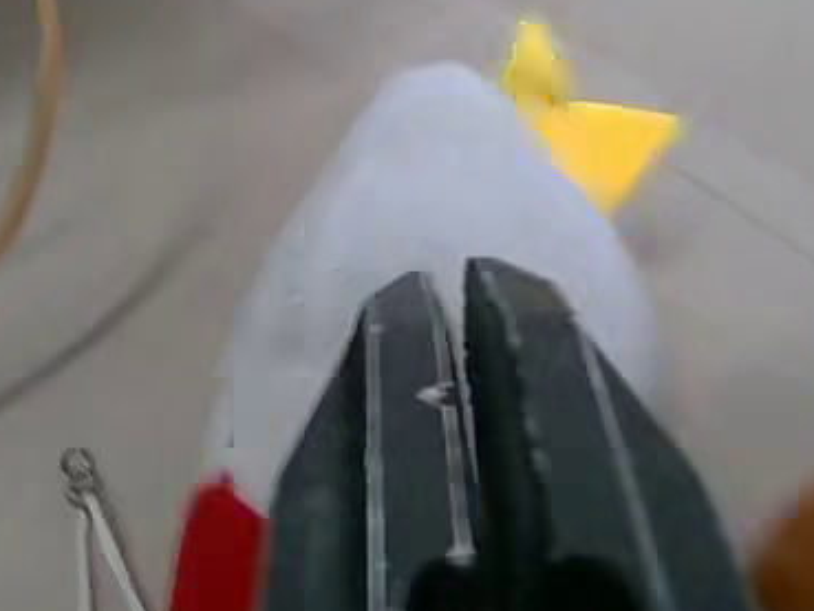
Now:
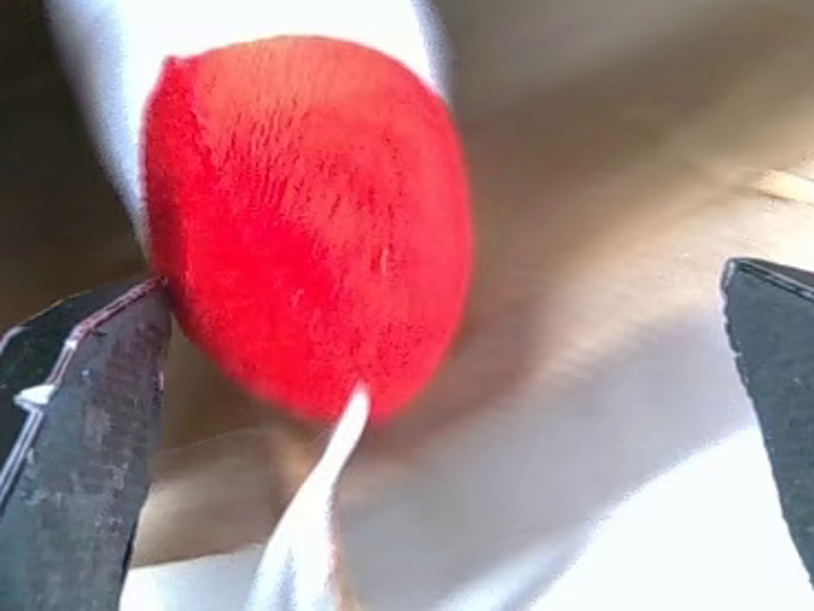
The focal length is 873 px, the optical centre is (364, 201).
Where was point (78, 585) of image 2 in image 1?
on the gripper
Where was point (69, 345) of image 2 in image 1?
on the gripper
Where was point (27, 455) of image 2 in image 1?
on the gripper
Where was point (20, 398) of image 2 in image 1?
on the gripper
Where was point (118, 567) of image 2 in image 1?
on the gripper
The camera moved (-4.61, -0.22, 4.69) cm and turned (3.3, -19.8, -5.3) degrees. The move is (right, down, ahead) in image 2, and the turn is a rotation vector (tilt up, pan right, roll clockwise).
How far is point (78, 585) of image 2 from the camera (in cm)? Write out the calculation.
Same point in image 1: it moves with the camera, so can't triangulate
Depth by eye ≈ 7.2 cm
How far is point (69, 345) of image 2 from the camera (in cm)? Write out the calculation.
Same point in image 1: it moves with the camera, so can't triangulate
Depth by eye ≈ 7.4 cm
